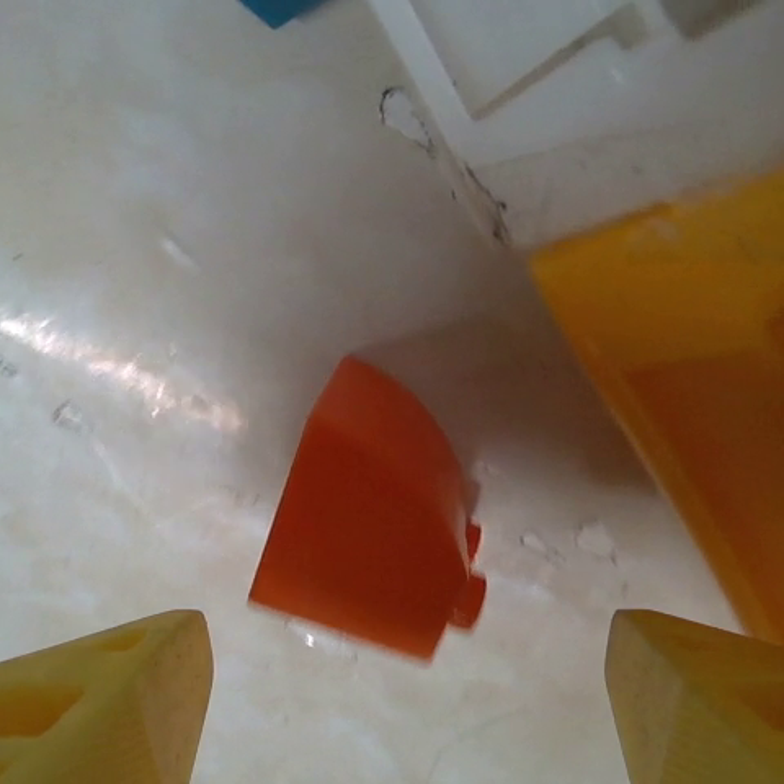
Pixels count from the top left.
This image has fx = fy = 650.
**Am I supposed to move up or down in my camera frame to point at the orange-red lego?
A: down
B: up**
B

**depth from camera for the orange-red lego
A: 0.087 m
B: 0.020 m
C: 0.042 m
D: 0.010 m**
A

